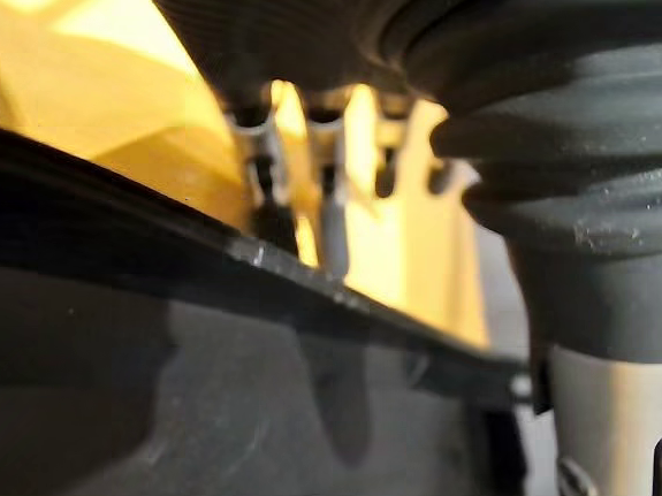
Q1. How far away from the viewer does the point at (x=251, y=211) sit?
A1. 142 mm

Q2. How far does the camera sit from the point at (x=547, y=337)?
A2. 63 mm

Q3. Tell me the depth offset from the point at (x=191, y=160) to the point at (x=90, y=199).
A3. -70 mm

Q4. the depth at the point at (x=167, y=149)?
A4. 149 mm

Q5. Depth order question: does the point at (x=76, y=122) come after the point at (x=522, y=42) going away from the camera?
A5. Yes

